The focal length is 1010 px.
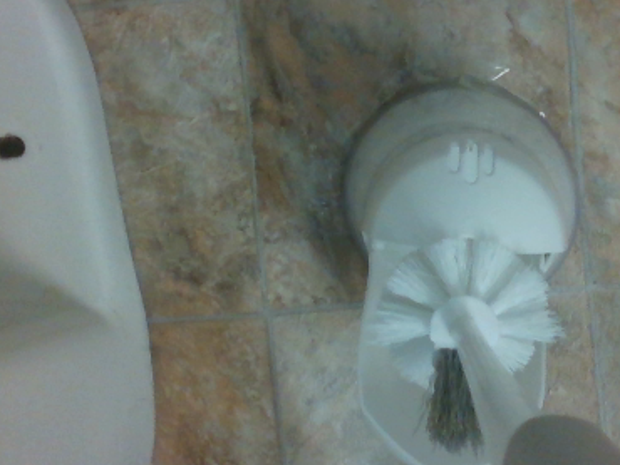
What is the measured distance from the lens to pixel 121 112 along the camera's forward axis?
625 millimetres

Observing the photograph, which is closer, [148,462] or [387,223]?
[387,223]

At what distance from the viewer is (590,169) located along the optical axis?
591 millimetres

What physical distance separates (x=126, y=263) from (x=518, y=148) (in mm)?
276

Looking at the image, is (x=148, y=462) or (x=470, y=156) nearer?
(x=470, y=156)

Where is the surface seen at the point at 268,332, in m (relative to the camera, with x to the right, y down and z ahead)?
(-0.025, 0.061, 0.636)

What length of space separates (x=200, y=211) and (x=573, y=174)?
0.745 ft

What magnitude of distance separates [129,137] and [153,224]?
5.6 cm

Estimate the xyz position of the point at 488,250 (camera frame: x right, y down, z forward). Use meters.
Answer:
(0.074, 0.007, 0.419)

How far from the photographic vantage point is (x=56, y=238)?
0.62 metres

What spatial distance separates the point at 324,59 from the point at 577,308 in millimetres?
213

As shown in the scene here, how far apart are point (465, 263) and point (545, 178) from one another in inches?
2.37

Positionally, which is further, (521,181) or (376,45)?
(376,45)

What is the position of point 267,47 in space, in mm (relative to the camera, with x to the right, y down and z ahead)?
(-26, -112, 608)

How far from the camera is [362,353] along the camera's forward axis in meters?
0.50

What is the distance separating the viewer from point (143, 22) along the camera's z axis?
0.61 metres

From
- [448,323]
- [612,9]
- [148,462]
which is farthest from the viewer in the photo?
[148,462]

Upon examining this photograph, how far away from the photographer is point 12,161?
2.026ft

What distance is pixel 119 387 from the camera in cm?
61.6

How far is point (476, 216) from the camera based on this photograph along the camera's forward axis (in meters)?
0.42

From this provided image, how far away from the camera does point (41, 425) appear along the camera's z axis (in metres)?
0.54

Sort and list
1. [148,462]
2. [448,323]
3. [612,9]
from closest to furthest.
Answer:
1. [448,323]
2. [612,9]
3. [148,462]

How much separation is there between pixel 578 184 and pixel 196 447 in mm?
287
